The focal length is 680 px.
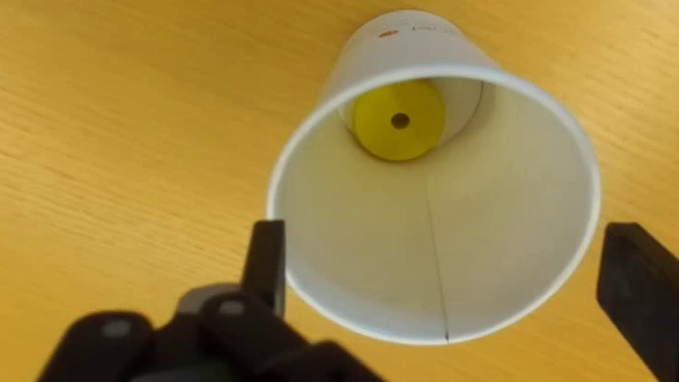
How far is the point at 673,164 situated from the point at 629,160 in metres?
0.019

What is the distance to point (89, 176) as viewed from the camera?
1.012ft

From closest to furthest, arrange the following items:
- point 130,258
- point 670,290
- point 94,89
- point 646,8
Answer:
point 670,290 → point 646,8 → point 94,89 → point 130,258

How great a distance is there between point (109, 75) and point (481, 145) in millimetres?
157

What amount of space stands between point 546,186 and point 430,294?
47 mm

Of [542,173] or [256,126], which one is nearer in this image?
[542,173]

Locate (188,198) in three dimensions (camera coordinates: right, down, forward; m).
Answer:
(-0.070, 0.004, 0.312)

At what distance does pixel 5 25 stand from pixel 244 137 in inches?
4.27

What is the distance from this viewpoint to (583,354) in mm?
351

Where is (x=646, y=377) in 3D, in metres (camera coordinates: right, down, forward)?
(0.157, 0.096, 0.357)

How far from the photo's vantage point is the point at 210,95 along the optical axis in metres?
0.286

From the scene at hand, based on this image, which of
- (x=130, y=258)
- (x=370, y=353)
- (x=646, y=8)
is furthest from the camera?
(x=370, y=353)

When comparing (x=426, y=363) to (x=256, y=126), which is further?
(x=426, y=363)

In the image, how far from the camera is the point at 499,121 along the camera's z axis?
249mm

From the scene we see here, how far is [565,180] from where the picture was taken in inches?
7.48

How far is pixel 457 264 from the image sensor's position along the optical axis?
0.218m

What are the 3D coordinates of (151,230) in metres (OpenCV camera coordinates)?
(-0.090, 0.019, 0.322)

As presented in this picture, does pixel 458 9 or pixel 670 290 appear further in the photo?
pixel 458 9

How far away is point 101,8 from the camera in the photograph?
0.881 feet

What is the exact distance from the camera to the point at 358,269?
20.9 centimetres

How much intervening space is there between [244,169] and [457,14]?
0.114 metres

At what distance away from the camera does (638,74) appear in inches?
10.86

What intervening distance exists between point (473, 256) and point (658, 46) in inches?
4.99
